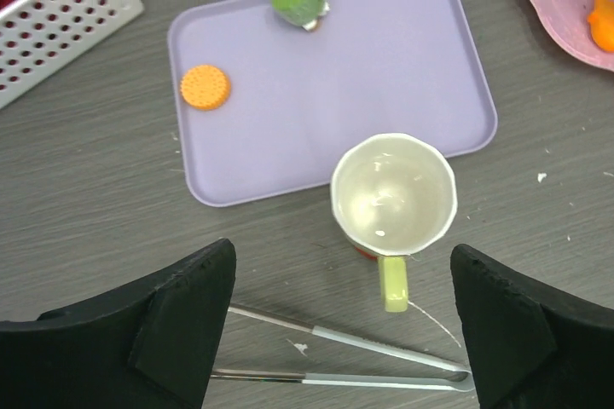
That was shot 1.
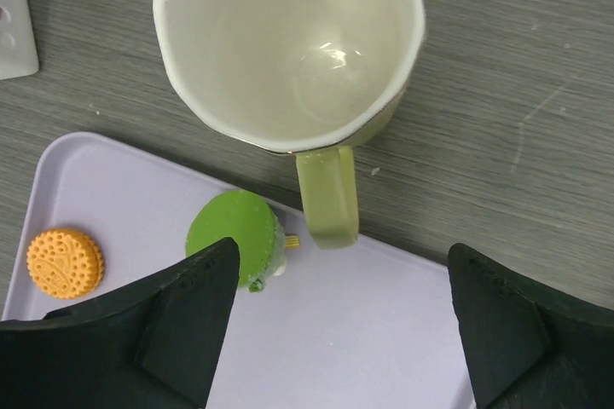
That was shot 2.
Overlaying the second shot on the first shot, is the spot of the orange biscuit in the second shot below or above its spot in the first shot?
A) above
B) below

B)

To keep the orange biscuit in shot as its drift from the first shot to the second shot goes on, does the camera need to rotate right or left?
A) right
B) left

B)

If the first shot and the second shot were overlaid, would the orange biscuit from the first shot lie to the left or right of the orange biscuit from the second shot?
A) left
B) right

B)

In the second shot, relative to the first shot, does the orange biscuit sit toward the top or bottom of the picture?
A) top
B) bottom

B)

